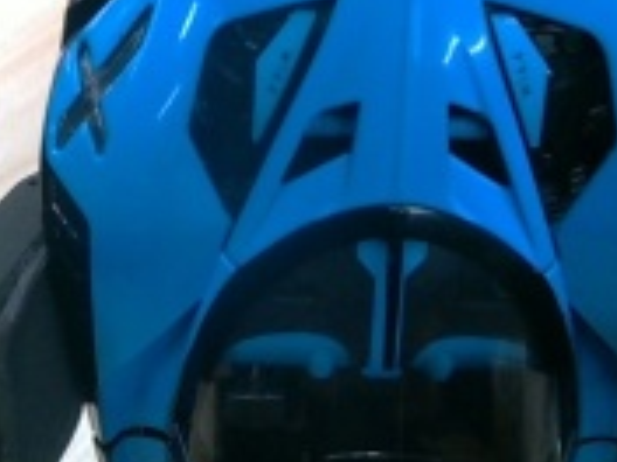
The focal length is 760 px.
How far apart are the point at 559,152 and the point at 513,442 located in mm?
28

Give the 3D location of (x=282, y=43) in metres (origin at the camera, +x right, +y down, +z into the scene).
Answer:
(-0.002, -0.016, 0.065)

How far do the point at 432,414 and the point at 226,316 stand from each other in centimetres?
2.2

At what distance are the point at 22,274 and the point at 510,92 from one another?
0.166 ft

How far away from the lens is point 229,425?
0.256 feet

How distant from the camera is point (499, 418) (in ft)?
0.241

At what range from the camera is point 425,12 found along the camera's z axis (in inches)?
2.47

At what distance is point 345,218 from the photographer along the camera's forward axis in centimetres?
6.8

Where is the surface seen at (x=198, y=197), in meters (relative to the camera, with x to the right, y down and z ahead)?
(-0.010, -0.003, 0.069)

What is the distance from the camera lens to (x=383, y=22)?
63 millimetres

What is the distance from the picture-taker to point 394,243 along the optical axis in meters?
0.068

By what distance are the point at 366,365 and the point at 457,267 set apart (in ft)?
0.043

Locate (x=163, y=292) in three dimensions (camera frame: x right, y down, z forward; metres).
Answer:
(-0.014, 0.006, 0.073)

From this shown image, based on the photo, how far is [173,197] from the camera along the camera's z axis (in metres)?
0.069

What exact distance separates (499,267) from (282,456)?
0.096 feet

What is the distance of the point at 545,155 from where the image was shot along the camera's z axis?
67 mm

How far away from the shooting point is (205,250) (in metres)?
0.071
